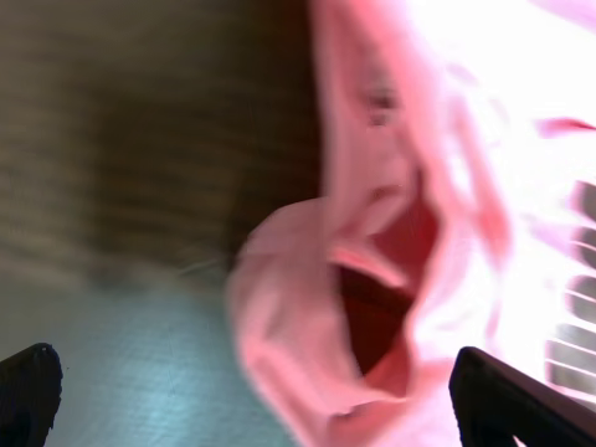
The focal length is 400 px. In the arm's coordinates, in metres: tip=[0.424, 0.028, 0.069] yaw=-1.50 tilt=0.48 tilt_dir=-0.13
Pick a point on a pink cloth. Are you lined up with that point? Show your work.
Pink cloth: pixel (483, 92)
Going straight down, the gripper lands at: (229, 305)
Error right in the picture ≈ 0.112 m
Error up in the picture ≈ 0.095 m
Picture right, in the arm's axes = (cos(yaw), sin(yaw)) = (cos(-1.50), sin(-1.50)) = (0.071, -0.997)
Picture up, in the arm's axes = (-sin(yaw), cos(yaw)) = (0.997, 0.071)
Move = error right × picture right + error up × picture up = 0.112 × (0.071, -0.997) + 0.095 × (0.997, 0.071) = (0.103, -0.105) m
Target = tip + move = (0.424, 0.028) + (0.103, -0.105) = (0.527, -0.077) m
Length of the move = √(0.103² + (-0.105)²) = 0.147 m
Lined up (within 0.02 m)? 0.147 ≥ 0.02, so no
